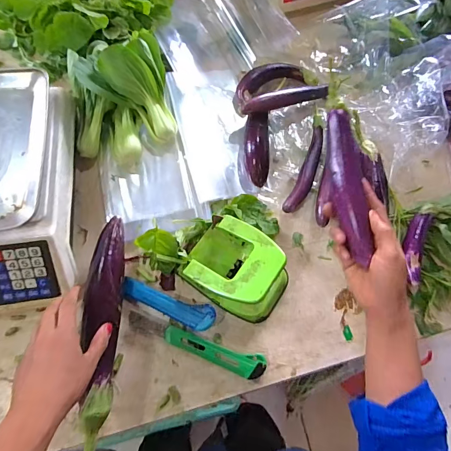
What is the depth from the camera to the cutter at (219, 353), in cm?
46.6
